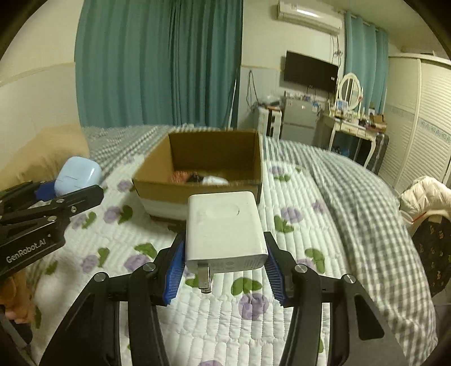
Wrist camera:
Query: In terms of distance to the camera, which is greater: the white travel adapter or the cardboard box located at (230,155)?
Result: The cardboard box.
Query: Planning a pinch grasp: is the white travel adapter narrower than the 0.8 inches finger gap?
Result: No.
